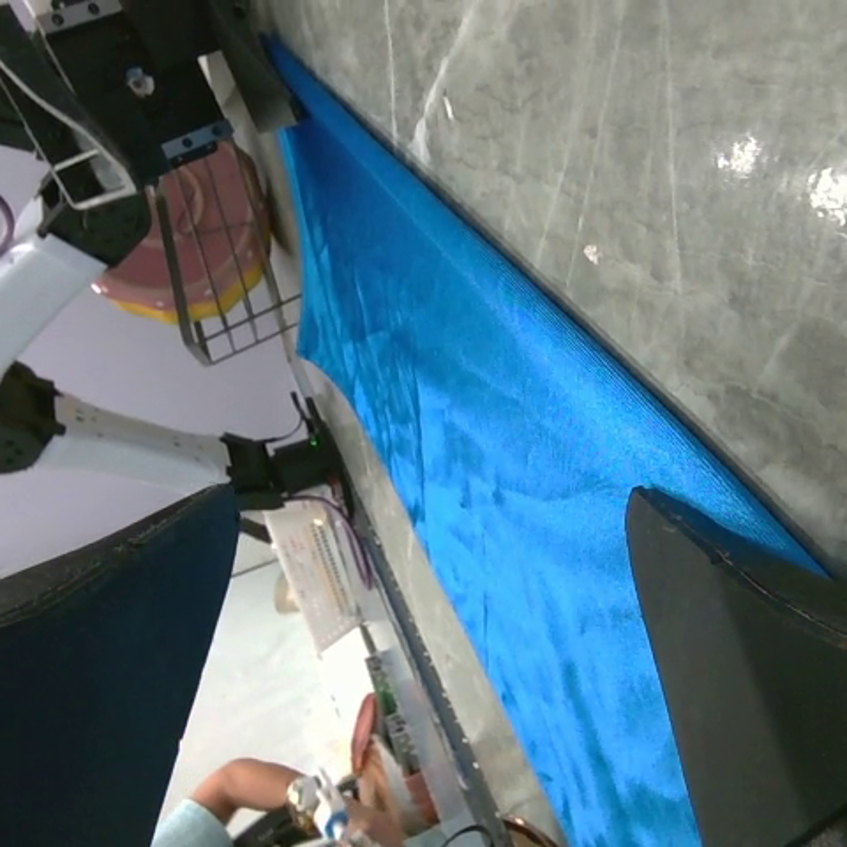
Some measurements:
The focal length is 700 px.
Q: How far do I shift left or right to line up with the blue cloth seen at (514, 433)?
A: Probably 2.3 cm to the right.
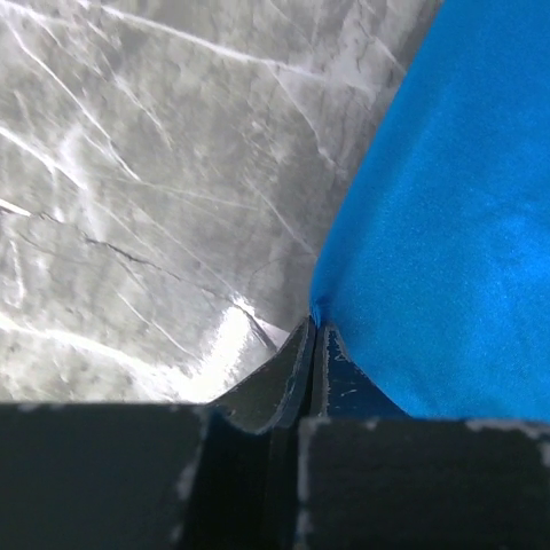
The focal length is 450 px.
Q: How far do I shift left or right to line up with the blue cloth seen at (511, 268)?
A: Probably 6.5 cm to the right.
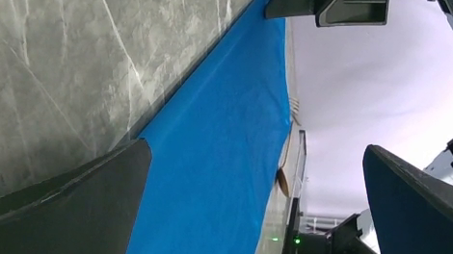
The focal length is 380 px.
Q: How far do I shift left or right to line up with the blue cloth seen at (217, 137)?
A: Probably 3.3 cm to the left.
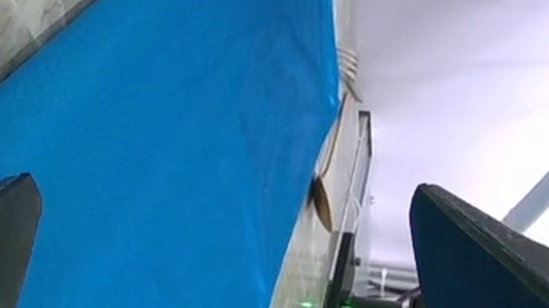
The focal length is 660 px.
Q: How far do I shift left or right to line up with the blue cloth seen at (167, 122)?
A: Probably 2.4 cm to the left.
